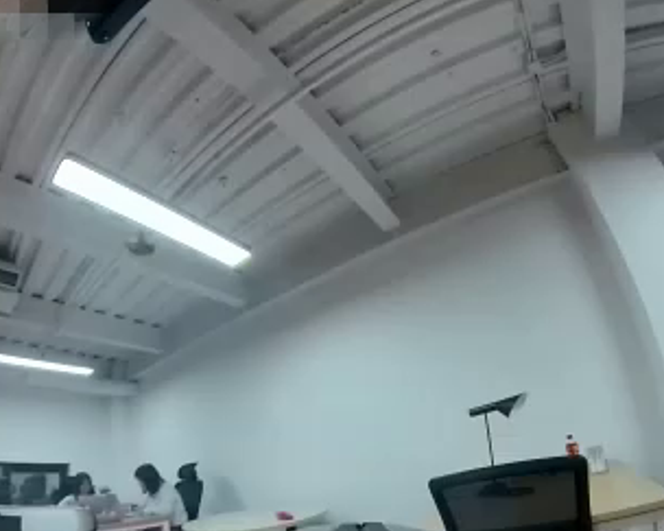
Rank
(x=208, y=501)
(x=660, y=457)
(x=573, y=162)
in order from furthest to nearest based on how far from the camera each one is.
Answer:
(x=208, y=501), (x=573, y=162), (x=660, y=457)

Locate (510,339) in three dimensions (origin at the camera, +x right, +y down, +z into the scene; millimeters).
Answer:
(1179, 446, 1958)

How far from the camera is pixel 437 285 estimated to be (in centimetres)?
242.1

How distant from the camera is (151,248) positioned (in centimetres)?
215.9

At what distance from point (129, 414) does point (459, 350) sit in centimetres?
518.9

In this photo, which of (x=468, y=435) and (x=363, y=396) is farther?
(x=363, y=396)

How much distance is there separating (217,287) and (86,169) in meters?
1.94

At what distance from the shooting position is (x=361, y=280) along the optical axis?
2.85 m

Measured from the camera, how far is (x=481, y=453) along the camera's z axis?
175.1 centimetres

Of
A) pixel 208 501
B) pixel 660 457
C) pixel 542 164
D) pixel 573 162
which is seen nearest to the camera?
pixel 660 457

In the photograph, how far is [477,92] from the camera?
2074mm

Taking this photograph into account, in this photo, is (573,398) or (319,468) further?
(319,468)

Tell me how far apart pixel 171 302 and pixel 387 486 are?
3239 millimetres

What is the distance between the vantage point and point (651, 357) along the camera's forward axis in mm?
1343

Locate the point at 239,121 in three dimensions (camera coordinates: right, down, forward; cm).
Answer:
(-59.0, -93.7, 213.1)

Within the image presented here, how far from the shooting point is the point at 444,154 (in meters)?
2.52

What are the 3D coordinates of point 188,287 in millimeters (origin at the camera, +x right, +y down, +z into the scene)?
(-1373, 166, 3097)

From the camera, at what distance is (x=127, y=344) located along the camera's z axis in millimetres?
3830

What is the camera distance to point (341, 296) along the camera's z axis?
2903 millimetres

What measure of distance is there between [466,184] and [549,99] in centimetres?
87.9

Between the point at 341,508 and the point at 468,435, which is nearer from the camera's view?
the point at 468,435

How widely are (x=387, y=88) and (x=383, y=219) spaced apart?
948 millimetres

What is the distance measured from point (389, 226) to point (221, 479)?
120.30 inches
